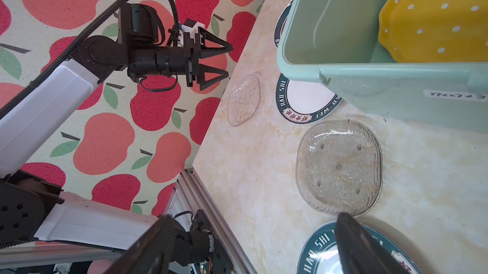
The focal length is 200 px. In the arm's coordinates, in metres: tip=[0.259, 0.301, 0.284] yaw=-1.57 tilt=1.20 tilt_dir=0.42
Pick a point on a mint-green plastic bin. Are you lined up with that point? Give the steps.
Mint-green plastic bin: pixel (483, 107)
Going straight down, the gripper lands at: (402, 234)
Gap right in the image ≈ 0.112 m
Gap up in the image ≈ 0.082 m
Image right, in the arm's axes = (cos(yaw), sin(yaw)) = (cos(-1.57), sin(-1.57)) = (0.001, -1.000)
Image up, in the arm's axes = (-sin(yaw), cos(yaw)) = (1.000, 0.001)
Move = gap right × image right + gap up × image up = 0.112 × (0.001, -1.000) + 0.082 × (1.000, 0.001) = (0.082, -0.112) m
New position = tip + move = (0.259, 0.301) + (0.082, -0.112) = (0.341, 0.189) m
Length of the move = √(0.082² + (-0.112)²) = 0.139 m
Lined up (within 0.02 m)? 0.139 ≥ 0.02, so no
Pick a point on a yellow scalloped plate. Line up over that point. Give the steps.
Yellow scalloped plate: pixel (457, 12)
Going straight down, the gripper lands at: (402, 234)
Gap right in the image ≈ 0.157 m
Gap up in the image ≈ 0.245 m
Image right, in the arm's axes = (cos(yaw), sin(yaw)) = (cos(-1.57), sin(-1.57)) = (0.001, -1.000)
Image up, in the arm's axes = (-sin(yaw), cos(yaw)) = (1.000, 0.001)
Move = gap right × image right + gap up × image up = 0.157 × (0.001, -1.000) + 0.245 × (1.000, 0.001) = (0.245, -0.157) m
New position = tip + move = (0.259, 0.301) + (0.245, -0.157) = (0.504, 0.144) m
Length of the move = √(0.245² + (-0.157)²) = 0.291 m
Lined up to begin with (within 0.02 m)? 0.291 ≥ 0.02, so no
